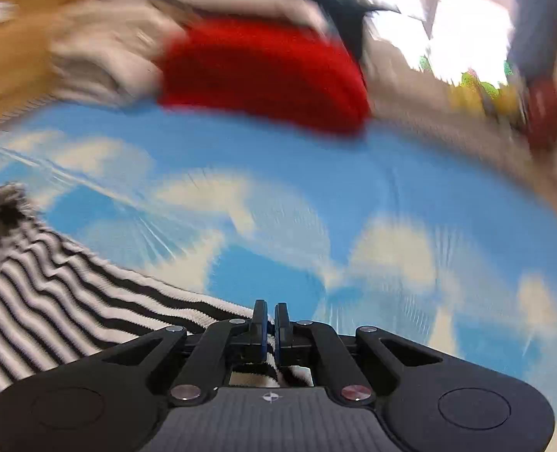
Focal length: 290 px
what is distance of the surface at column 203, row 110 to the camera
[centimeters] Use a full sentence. Along the camera's viewing axis, the surface at column 203, row 110 is 76 cm out.
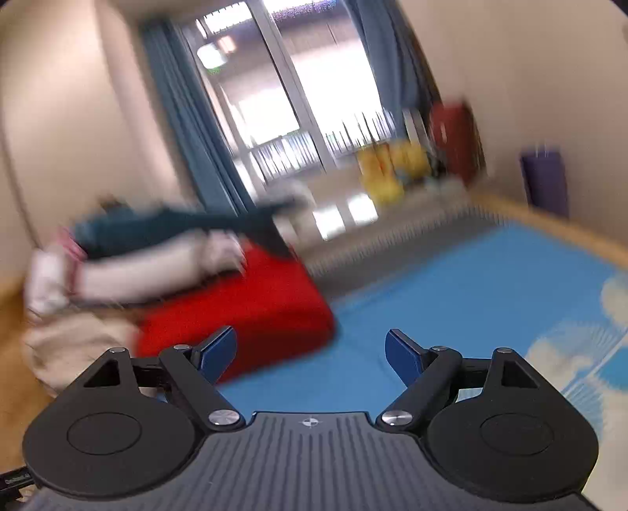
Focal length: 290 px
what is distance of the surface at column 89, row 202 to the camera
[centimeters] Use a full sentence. Along the camera's viewing axis, the surface at column 89, row 202 is 102 cm out.
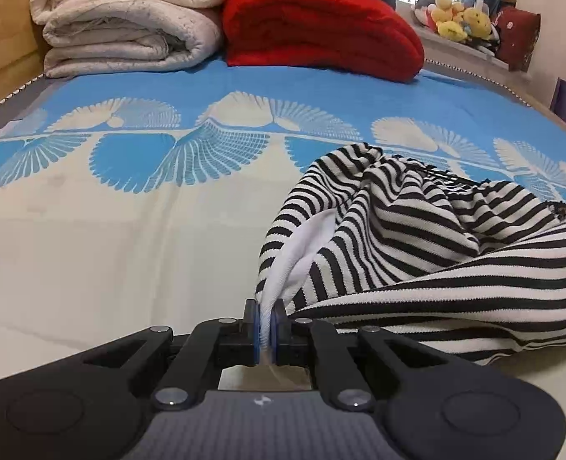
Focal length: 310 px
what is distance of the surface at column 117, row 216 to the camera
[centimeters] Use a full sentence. Along the camera's viewing axis, the surface at column 117, row 216 is 31 cm out.
